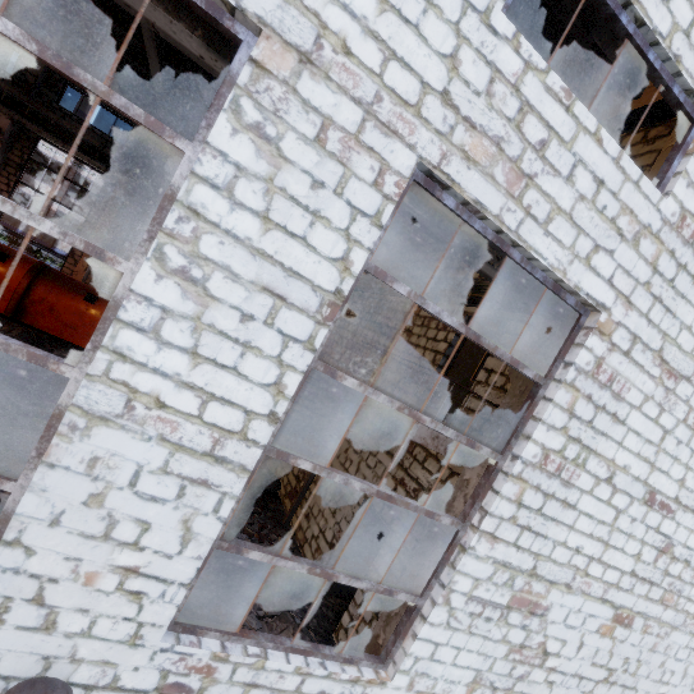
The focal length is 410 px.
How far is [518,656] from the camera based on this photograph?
220 inches

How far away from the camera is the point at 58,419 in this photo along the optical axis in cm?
326

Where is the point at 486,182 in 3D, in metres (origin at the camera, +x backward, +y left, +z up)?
(-4.09, -1.34, 1.59)

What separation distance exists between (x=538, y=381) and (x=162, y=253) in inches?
170

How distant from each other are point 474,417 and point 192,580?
4.94 meters

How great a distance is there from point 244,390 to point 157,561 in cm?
177

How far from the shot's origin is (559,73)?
7614 mm

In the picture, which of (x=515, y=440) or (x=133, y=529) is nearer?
(x=133, y=529)

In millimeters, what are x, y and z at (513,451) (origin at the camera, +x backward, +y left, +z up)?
(-5025, -2025, -1295)

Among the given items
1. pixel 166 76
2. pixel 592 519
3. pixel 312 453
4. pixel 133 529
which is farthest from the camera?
pixel 166 76

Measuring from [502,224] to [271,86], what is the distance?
2.50m

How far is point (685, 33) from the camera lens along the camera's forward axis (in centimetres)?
461

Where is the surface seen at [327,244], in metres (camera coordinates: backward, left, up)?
(-3.65, 0.18, 0.89)

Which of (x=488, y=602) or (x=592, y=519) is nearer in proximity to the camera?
(x=488, y=602)

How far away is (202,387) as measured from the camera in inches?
137

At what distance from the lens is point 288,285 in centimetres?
359

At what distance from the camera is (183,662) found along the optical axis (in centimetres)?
386

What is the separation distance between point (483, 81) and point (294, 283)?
100 inches

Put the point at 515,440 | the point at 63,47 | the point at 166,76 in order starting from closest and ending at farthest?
1. the point at 515,440
2. the point at 166,76
3. the point at 63,47

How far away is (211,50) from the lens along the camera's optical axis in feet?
12.5

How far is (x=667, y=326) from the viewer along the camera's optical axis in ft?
17.6

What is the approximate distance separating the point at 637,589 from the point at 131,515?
23.9 ft

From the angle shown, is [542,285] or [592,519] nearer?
[542,285]
